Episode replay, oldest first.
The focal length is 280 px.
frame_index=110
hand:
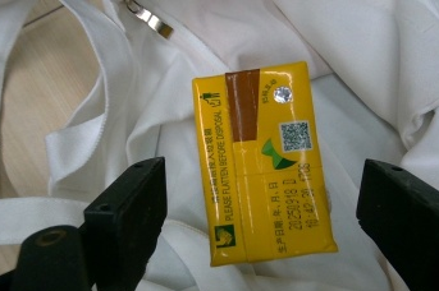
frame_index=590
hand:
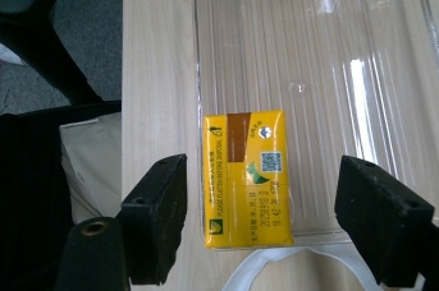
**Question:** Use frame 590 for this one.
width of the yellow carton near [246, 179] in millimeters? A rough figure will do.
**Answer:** 39

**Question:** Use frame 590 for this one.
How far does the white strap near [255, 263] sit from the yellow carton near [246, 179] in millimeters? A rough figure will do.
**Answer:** 116

